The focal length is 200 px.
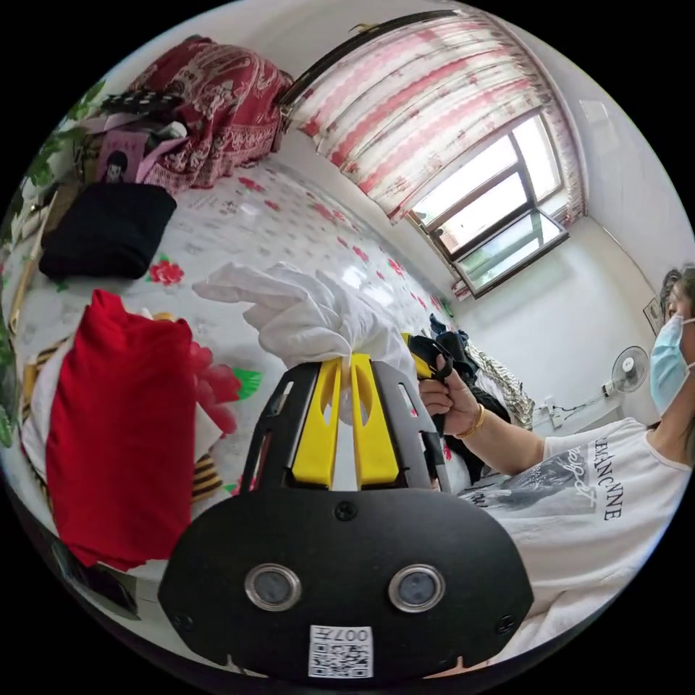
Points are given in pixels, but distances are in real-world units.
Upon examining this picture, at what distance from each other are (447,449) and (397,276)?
1.260 meters

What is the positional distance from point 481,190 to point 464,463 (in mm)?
2473

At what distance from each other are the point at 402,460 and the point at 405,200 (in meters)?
1.706

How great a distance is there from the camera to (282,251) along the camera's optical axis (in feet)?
2.113

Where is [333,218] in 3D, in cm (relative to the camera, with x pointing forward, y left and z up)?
(117.8, 10.9, 89.1)

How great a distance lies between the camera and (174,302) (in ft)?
1.018

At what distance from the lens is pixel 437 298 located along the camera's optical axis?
2.392 m

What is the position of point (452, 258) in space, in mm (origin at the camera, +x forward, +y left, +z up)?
(2159, -1264, 1164)

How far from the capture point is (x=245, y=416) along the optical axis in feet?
1.079

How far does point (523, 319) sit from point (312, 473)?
2447 mm

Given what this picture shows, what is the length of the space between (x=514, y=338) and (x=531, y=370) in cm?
39.3

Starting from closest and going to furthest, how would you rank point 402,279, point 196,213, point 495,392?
point 196,213 → point 495,392 → point 402,279

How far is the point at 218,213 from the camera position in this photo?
0.502 metres

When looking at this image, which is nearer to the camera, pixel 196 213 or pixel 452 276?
pixel 196 213

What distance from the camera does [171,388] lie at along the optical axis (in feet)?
0.664

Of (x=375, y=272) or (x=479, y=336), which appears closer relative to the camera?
(x=375, y=272)

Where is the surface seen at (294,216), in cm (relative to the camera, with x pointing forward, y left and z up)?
(83.7, 26.9, 66.6)

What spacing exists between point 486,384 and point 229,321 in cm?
122.7

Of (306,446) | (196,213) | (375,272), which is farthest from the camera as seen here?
(375,272)

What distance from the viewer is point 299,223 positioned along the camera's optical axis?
2.735 feet

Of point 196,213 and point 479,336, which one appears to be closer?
point 196,213

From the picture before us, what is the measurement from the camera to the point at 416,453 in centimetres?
6.7

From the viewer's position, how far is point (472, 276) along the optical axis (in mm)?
2145
